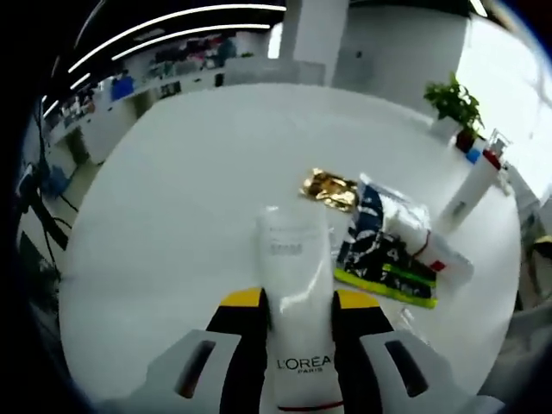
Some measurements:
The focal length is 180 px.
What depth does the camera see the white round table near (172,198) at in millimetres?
183 mm

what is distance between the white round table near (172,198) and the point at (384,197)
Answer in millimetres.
269 mm

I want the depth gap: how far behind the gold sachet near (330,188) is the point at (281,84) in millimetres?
561 mm

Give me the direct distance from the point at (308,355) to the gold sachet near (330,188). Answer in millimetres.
185 mm

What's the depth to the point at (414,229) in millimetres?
153 mm

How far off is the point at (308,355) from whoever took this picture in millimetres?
81 mm

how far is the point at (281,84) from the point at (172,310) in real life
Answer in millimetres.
1009 mm

